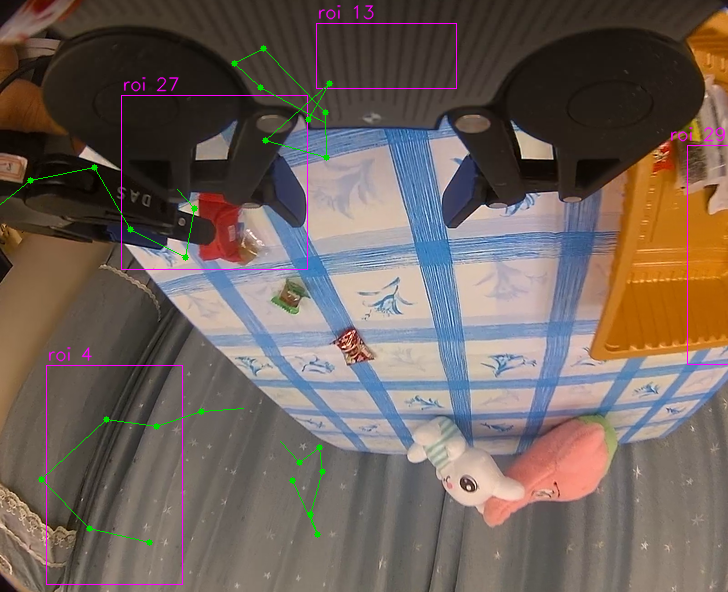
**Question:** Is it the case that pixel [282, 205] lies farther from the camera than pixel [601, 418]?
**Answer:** No.

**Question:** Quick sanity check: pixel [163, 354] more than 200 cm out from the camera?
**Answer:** No.

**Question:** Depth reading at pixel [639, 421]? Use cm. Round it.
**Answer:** Estimated at 45 cm.

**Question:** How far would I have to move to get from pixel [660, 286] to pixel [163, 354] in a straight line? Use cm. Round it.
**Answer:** Approximately 149 cm.

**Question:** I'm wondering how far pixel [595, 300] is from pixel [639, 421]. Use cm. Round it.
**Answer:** It comes to 39 cm.

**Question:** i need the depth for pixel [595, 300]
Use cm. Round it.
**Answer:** Around 27 cm.

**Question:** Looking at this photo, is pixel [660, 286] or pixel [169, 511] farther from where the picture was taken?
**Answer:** Pixel [169, 511] is the farther one.

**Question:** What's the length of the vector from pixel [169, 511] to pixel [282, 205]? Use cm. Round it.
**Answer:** Just about 113 cm.

